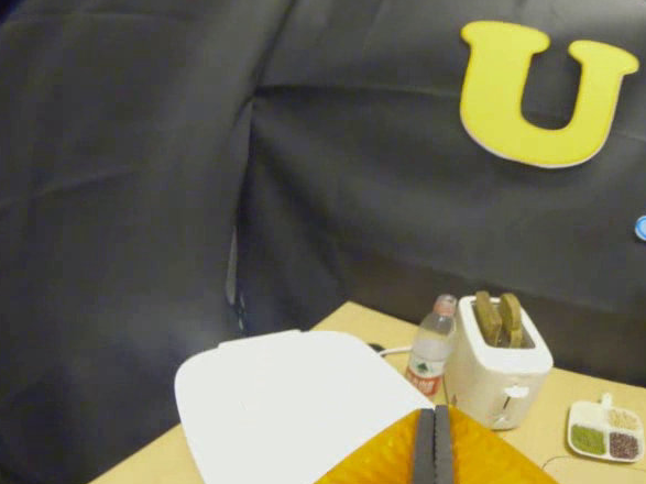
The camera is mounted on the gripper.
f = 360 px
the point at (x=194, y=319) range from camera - 89.1 cm
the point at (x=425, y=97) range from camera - 65.9 cm
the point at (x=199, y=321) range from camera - 90.5 cm
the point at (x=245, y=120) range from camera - 85.7 cm
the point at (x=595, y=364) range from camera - 58.6 cm
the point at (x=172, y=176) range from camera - 75.5 cm
